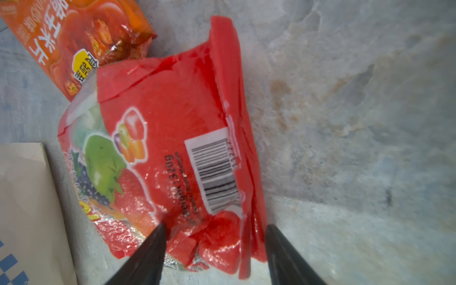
**Question:** Q: lateral offset of the red fruit-candy packet at (173, 148) from the end effector's fingertips.
**Answer:** 0.022 m left.

**Question:** Relative to the hand, does the orange packet at (73, 32) fall on the left or right?
**Answer:** Left.

**Question:** What distance along the pointing axis separates the jaws from the orange packet at (73, 32)?
**Answer:** 0.075 m.

**Question:** In the hand cam, gripper up or down to aim squarely at the red fruit-candy packet at (173, 148)?
**Answer:** Up.

